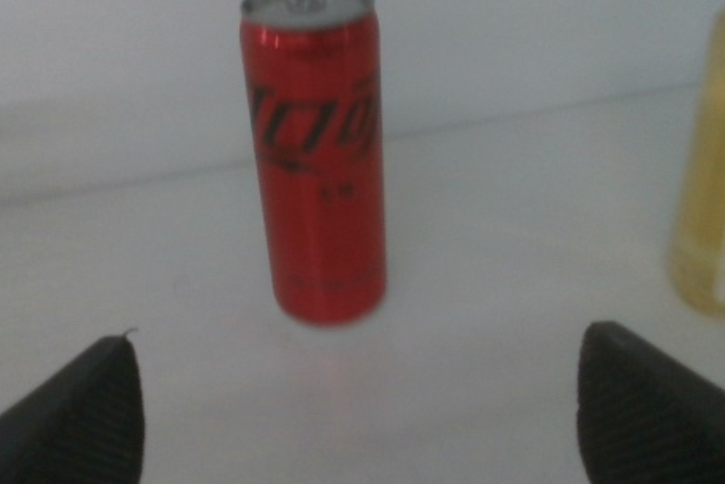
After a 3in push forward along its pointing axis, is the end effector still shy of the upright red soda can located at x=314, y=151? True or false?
true
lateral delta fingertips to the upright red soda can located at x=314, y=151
0.5in to the left
